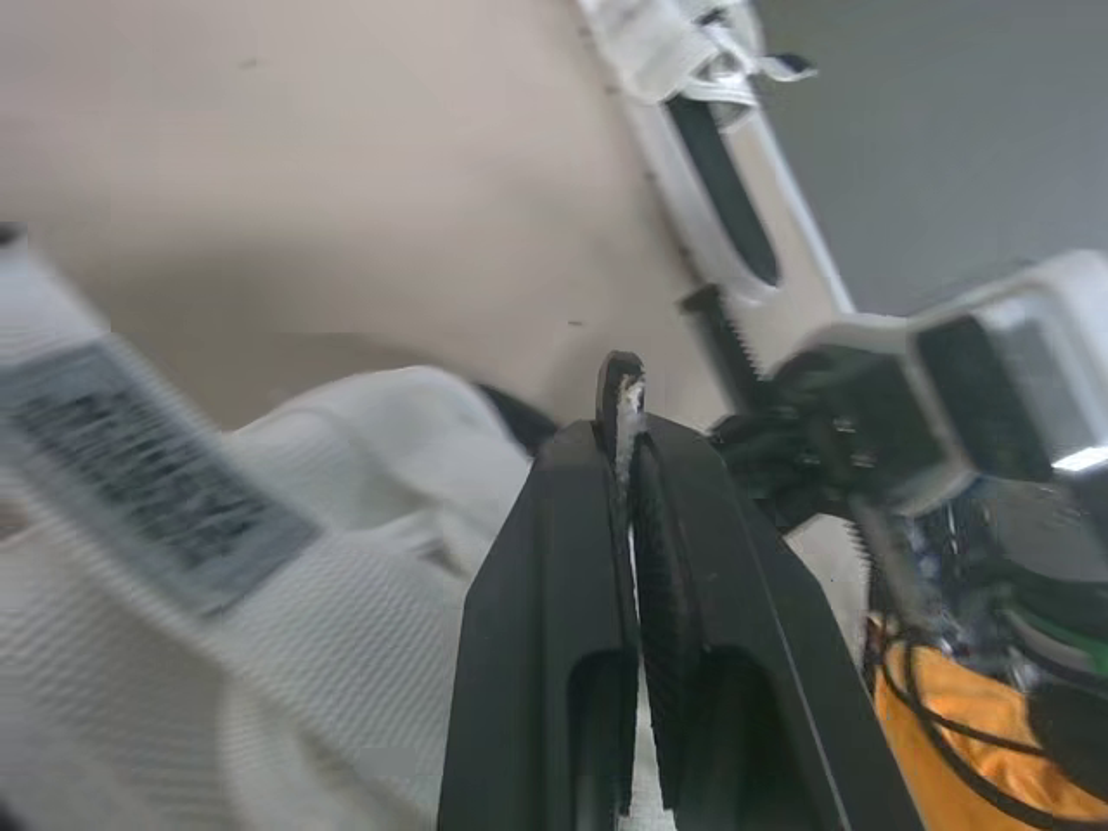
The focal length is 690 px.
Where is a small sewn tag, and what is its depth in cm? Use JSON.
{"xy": [101, 440], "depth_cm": 7.7}
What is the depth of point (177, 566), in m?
0.076
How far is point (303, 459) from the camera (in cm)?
10.0
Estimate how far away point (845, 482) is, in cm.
18.9
